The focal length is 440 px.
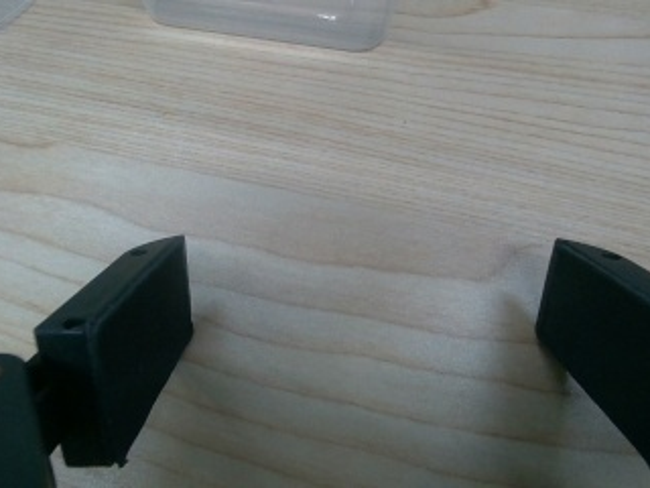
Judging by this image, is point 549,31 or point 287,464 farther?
point 549,31

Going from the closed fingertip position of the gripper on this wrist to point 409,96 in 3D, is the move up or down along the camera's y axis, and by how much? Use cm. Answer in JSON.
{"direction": "up", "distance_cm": 5.2}

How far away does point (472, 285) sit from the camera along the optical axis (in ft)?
0.349

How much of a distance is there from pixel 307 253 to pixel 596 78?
110 millimetres

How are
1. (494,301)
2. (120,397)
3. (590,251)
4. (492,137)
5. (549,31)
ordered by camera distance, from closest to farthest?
1. (120,397)
2. (590,251)
3. (494,301)
4. (492,137)
5. (549,31)

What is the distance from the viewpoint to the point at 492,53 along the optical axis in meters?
0.145

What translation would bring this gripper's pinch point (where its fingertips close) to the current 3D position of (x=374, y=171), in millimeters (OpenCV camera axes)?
(6, -26, 10)

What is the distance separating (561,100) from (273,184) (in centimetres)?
9.2

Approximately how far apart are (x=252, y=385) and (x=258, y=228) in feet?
0.128

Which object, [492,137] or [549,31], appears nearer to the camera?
[492,137]

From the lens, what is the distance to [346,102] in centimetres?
13.4

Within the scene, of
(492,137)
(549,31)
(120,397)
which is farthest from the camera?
(549,31)

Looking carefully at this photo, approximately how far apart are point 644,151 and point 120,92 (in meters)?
0.156

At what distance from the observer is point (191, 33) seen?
5.88 inches

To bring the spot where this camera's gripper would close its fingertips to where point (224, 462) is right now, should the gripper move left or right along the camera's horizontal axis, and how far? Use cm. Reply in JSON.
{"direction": "left", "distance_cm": 2.8}

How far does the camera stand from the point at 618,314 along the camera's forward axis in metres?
0.071

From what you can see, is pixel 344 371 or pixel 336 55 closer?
pixel 344 371

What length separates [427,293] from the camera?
10.5 cm

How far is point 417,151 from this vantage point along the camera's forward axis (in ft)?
0.411

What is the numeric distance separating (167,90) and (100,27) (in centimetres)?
4.2

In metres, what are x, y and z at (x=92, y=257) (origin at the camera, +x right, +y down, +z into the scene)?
(-0.058, 0.003, 0.109)

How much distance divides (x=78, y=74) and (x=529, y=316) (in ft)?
0.492

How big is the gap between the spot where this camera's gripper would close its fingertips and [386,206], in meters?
0.019

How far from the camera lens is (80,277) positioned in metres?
0.107

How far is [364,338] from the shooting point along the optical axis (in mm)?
100

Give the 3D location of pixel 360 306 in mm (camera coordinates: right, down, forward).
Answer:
(8, 15, 104)

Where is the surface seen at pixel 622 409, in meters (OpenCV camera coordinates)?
(0.048, 0.026, 0.070)
